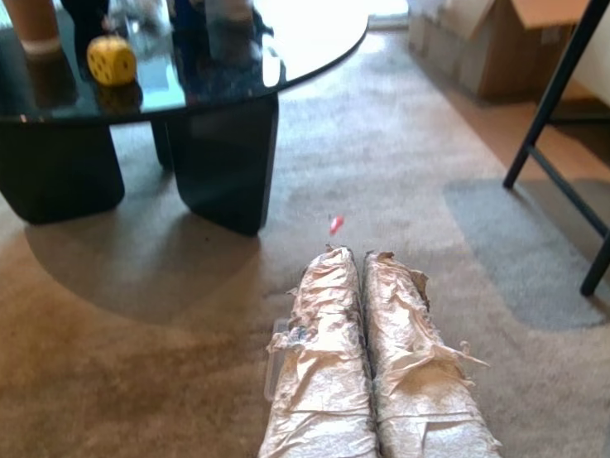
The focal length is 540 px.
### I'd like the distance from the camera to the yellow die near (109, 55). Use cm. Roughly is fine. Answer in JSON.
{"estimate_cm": 74}

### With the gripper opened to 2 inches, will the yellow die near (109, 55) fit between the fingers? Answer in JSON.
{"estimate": false}

